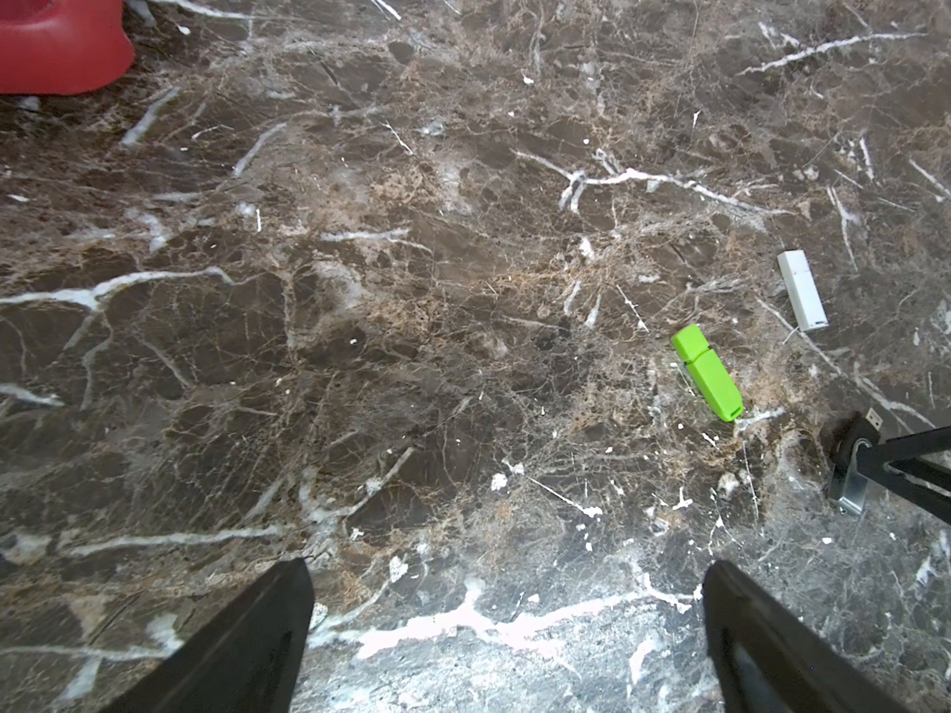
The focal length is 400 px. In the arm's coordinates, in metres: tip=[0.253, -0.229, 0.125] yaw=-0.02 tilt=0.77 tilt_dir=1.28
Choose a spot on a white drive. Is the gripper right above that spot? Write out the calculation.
White drive: pixel (794, 263)
Spot straight below the gripper: (446, 524)
Offset right in the picture ≈ 0.247 m
Offset up in the picture ≈ 0.162 m
Picture right, in the arm's axes = (cos(yaw), sin(yaw)) = (cos(-0.02), sin(-0.02)) = (1.000, -0.020)
Picture up, in the arm's axes = (-sin(yaw), cos(yaw)) = (0.020, 1.000)
Move = offset right × picture right + offset up × picture up = 0.247 × (1.000, -0.020) + 0.162 × (0.020, 1.000) = (0.250, 0.157) m
Target = tip + move = (0.253, -0.229) + (0.250, 0.157) = (0.503, -0.072) m
Length of the move = √(0.250² + 0.157²) = 0.295 m
Lined up (within 0.02 m)? 0.295 ≥ 0.02, so no
